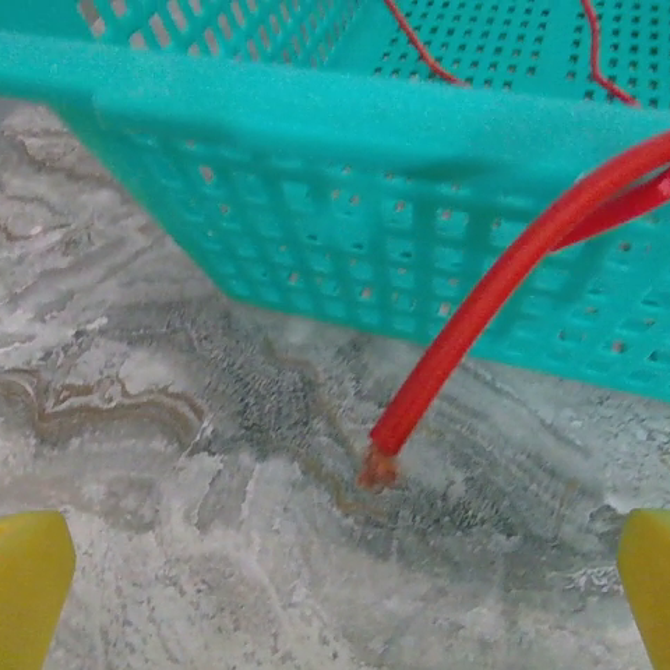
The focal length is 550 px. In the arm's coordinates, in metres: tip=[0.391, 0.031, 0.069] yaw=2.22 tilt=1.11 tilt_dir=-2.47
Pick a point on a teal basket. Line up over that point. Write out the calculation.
Teal basket: at (254, 131)
Going straight down, the gripper lands at: (353, 608)
Gap right in the image ≈ -0.010 m
Gap up in the image ≈ 0.043 m
Image right, in the arm's axes = (cos(yaw), sin(yaw)) = (cos(2.22), sin(2.22)) = (-0.605, 0.797)
Image up, in the arm's axes = (-sin(yaw), cos(yaw)) = (-0.797, -0.605)
Move = gap right × image right + gap up × image up = -0.010 × (-0.605, 0.797) + 0.043 × (-0.797, -0.605) = (-0.028, -0.034) m
Goal = tip + move = (0.391, 0.031) + (-0.028, -0.034) = (0.363, -0.003) m
Length of the move = √((-0.028)² + (-0.034)²) = 0.044 m
Lined up before the move (within 0.02 m)? 0.044 ≥ 0.02, so no
